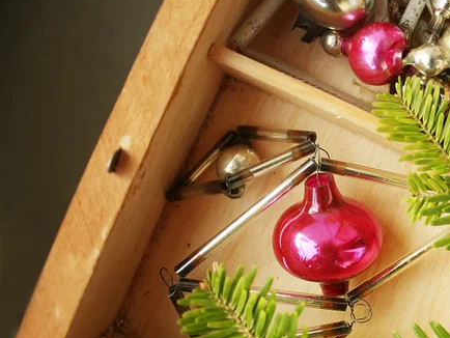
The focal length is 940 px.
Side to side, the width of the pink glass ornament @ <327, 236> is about 34 millimetres.
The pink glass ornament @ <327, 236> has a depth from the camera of 302 millimetres.
